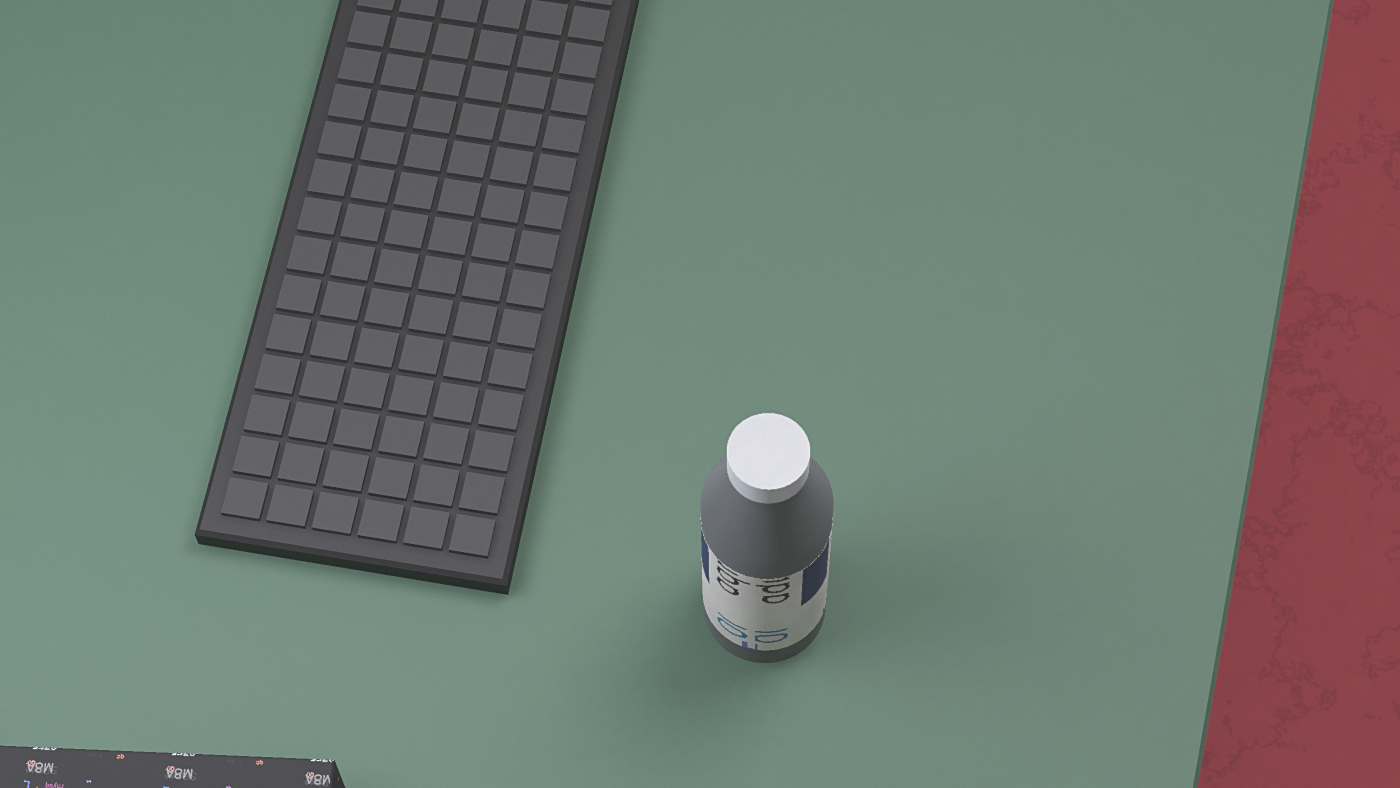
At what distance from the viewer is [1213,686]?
1.192 m

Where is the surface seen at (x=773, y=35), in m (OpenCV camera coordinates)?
(0.033, -0.160, 1.323)

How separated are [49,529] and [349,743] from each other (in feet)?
0.521

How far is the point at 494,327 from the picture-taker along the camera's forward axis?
4.090 feet

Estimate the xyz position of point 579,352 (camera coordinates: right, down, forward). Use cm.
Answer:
(-5.1, -1.8, 125.7)

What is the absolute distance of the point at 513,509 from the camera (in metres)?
1.211

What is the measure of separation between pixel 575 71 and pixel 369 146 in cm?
9.6

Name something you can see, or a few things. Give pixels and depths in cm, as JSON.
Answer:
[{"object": "bottle", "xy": [766, 542], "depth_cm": 109.2}]

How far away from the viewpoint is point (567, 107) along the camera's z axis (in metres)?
1.288

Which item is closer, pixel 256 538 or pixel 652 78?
pixel 256 538

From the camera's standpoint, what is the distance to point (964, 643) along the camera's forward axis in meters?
1.200

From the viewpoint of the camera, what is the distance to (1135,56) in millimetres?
1316

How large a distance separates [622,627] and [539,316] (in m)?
0.139

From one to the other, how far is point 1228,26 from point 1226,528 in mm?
243

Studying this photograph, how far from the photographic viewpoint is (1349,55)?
2391 mm

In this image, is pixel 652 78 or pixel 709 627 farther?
pixel 652 78

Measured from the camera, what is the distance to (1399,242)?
7.607ft
